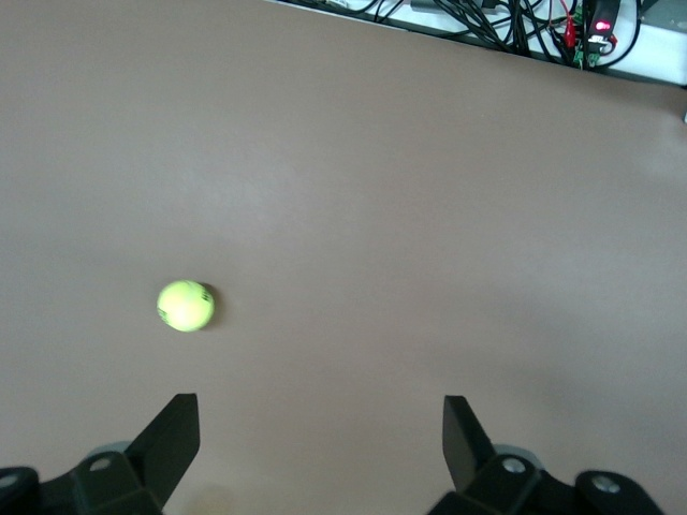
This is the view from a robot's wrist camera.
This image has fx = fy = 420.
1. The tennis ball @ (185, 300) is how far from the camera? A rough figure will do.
54 cm.
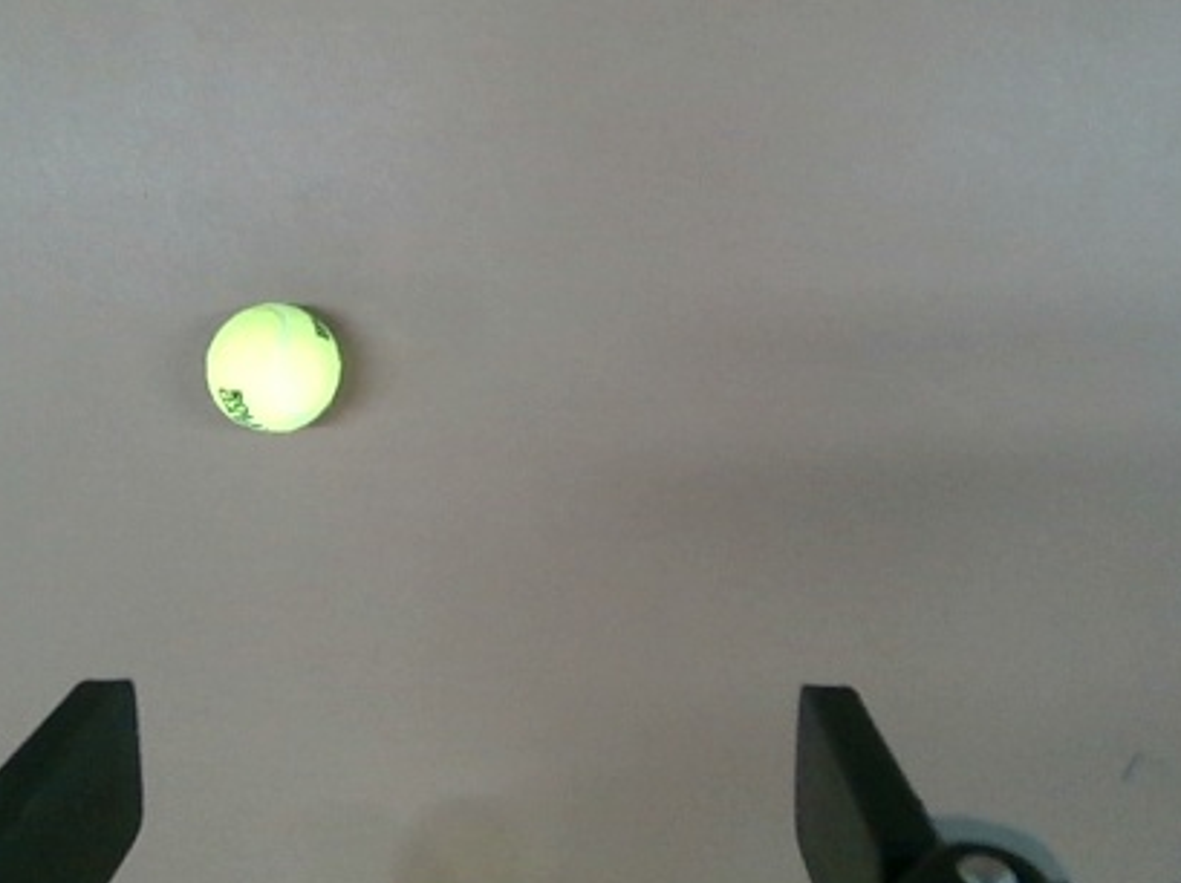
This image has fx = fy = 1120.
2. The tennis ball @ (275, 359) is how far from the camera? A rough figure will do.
57 cm.
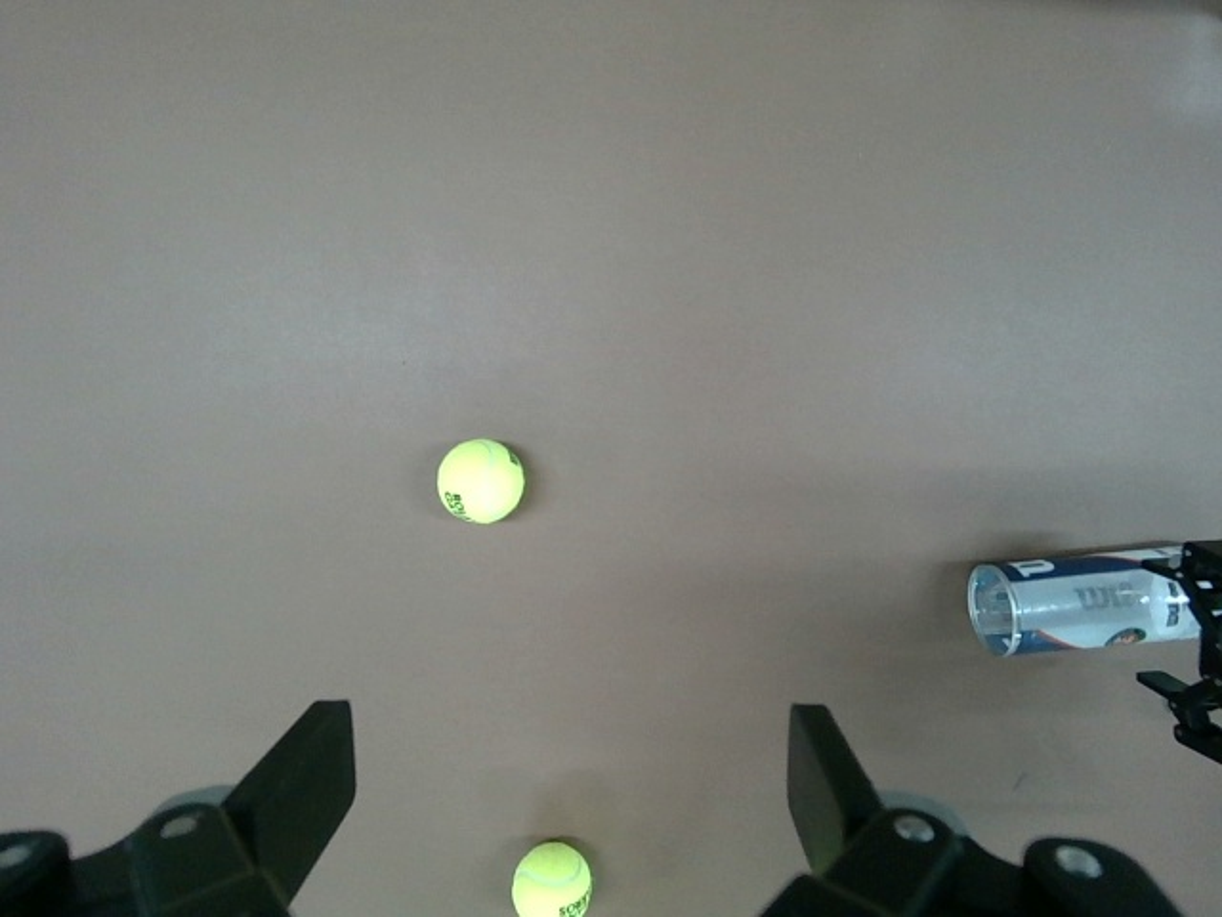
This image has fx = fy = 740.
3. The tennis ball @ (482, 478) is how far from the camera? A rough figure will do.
57 cm.
